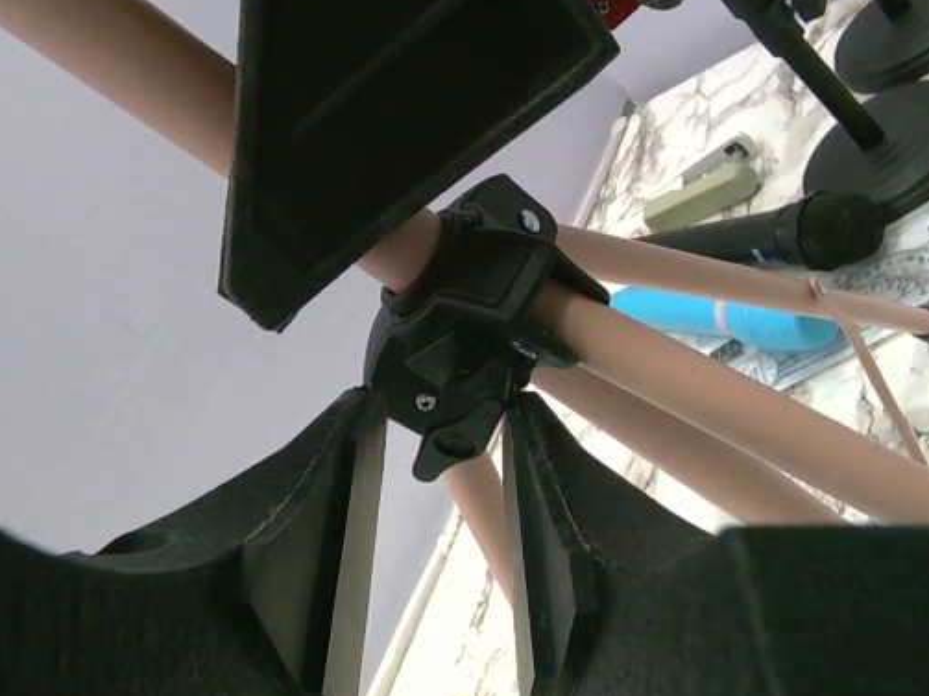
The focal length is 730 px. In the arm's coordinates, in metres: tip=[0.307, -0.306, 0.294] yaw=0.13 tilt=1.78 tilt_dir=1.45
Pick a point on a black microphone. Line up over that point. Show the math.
Black microphone: pixel (824, 233)
Spot straight below the gripper: (442, 408)
Gap right in the image ≈ 0.072 m
Gap up in the image ≈ 0.274 m
Image right, in the arm's axes = (cos(yaw), sin(yaw)) = (cos(0.13), sin(0.13)) = (0.992, 0.130)
Image up, in the arm's axes = (-sin(yaw), cos(yaw)) = (-0.130, 0.992)
Move = gap right · image right + gap up · image up = 0.072 · (0.992, 0.130) + 0.274 · (-0.130, 0.992) = (0.036, 0.281) m
New position = tip + move = (0.307, -0.306) + (0.036, 0.281) = (0.343, -0.025) m
Length of the move = √(0.036² + 0.281²) = 0.283 m
Lined up before moving (within 0.02 m)? 0.283 ≥ 0.02, so no
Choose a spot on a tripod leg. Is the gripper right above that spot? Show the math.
Tripod leg: pixel (710, 396)
Spot straight below the gripper: (442, 408)
Gap right in the image ≈ 0.041 m
Gap up in the image ≈ -0.012 m
Image right, in the arm's axes = (cos(yaw), sin(yaw)) = (cos(0.13), sin(0.13)) = (0.992, 0.130)
Image up, in the arm's axes = (-sin(yaw), cos(yaw)) = (-0.130, 0.992)
Move = gap right · image right + gap up · image up = 0.041 · (0.992, 0.130) + (-0.012) · (-0.130, 0.992) = (0.042, -0.007) m
New position = tip + move = (0.307, -0.306) + (0.042, -0.007) = (0.349, -0.313) m
Length of the move = √(0.042² + (-0.007)²) = 0.043 m
Lined up (within 0.02 m)? 0.043 ≥ 0.02, so no
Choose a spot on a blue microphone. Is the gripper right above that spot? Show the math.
Blue microphone: pixel (673, 312)
Spot straight below the gripper: (442, 408)
Gap right in the image ≈ -0.037 m (measured parallel to the ground, though from here the point appears right of the landing spot)
Gap up in the image ≈ 0.326 m
Image right, in the arm's axes = (cos(yaw), sin(yaw)) = (cos(0.13), sin(0.13)) = (0.992, 0.130)
Image up, in the arm's axes = (-sin(yaw), cos(yaw)) = (-0.130, 0.992)
Move = gap right · image right + gap up · image up = -0.037 · (0.992, 0.130) + 0.326 · (-0.130, 0.992) = (-0.079, 0.319) m
New position = tip + move = (0.307, -0.306) + (-0.079, 0.319) = (0.228, 0.013) m
Length of the move = √((-0.079)² + 0.319²) = 0.329 m
Lined up (within 0.02 m)? 0.329 ≥ 0.02, so no
